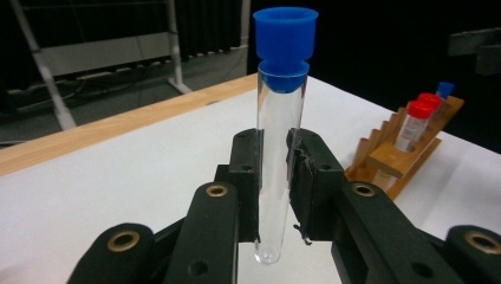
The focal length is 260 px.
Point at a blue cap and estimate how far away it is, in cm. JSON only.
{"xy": [286, 24], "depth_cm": 5.3}
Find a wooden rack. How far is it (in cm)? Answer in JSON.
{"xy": [379, 160], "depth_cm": 25.2}
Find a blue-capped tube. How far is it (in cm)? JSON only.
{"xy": [280, 75], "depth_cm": 6.0}
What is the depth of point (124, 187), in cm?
31.3
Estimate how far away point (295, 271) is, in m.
0.244
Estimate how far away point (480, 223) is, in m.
0.304
